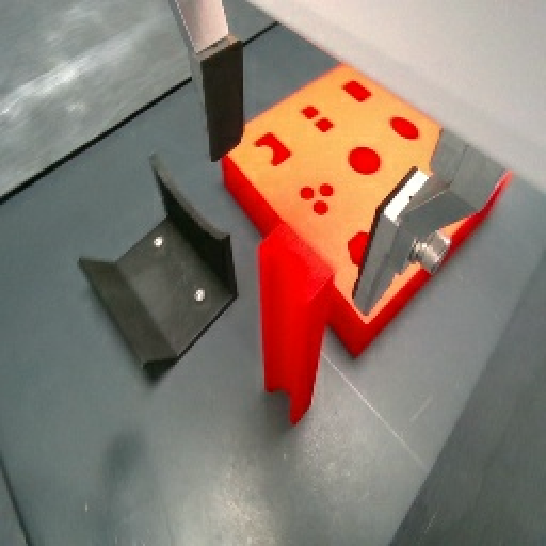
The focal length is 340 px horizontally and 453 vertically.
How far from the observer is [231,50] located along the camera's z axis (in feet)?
0.416

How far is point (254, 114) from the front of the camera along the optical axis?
0.489m

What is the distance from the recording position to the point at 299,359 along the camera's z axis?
210 mm

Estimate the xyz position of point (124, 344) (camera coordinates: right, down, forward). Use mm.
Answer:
(-141, 51, 329)

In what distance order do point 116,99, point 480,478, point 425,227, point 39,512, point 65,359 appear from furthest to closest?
point 116,99
point 65,359
point 39,512
point 480,478
point 425,227

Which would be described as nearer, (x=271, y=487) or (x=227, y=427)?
(x=271, y=487)

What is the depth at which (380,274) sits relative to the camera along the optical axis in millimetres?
120

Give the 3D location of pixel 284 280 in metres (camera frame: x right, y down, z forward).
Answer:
(0.011, 0.002, 0.200)

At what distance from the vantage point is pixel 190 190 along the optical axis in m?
0.422

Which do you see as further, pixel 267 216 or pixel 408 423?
pixel 267 216

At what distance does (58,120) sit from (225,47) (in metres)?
0.423

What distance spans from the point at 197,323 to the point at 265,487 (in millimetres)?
131

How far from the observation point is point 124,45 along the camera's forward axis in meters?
0.482

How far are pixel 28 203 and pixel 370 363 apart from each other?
0.433 meters

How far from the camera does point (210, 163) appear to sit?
0.443 metres

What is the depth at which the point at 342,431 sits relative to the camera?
0.288m

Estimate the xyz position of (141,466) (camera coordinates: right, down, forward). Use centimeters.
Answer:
(-10.5, 12.0, 27.9)

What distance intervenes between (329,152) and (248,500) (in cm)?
27.3

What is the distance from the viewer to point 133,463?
27.9cm

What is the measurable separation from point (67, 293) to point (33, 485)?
14.4 cm

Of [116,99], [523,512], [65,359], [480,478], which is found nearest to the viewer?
[523,512]

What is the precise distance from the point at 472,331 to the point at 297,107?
10.61 inches

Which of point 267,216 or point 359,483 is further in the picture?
point 267,216
